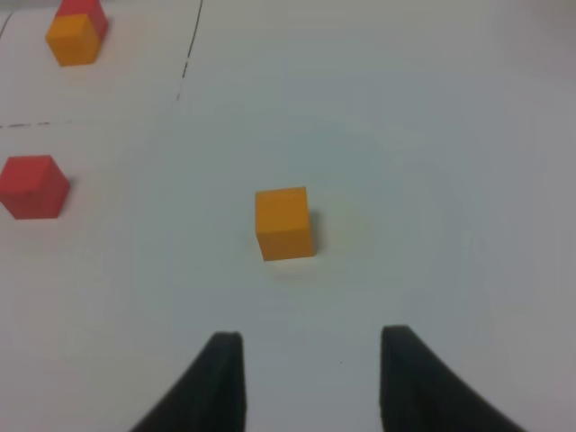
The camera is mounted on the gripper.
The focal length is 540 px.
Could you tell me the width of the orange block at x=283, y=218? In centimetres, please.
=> 4.0 centimetres
